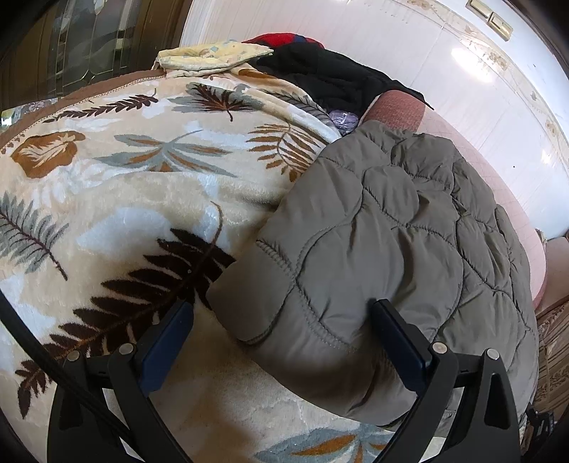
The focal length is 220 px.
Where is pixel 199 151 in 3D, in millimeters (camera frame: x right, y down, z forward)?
(-101, -105, 235)

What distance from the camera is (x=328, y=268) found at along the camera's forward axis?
0.333 ft

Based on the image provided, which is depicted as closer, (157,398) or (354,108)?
(157,398)

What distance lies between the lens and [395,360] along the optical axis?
75mm

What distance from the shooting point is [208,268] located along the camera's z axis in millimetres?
149

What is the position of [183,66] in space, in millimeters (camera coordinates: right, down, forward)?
(-230, -396, 346)

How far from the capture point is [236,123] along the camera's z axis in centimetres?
29.6

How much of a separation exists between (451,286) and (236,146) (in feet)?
0.903

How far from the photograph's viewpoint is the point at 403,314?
10.0 cm

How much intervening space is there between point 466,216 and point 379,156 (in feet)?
0.344

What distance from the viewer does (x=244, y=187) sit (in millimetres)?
190

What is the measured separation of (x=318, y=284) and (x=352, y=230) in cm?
4.1

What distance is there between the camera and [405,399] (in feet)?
0.249

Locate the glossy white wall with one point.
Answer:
[473, 57]

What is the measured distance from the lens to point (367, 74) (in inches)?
16.16

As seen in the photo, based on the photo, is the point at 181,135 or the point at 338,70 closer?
the point at 181,135

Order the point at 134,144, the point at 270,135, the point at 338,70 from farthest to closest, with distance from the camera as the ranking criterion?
the point at 338,70
the point at 270,135
the point at 134,144

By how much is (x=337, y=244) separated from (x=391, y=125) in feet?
1.263
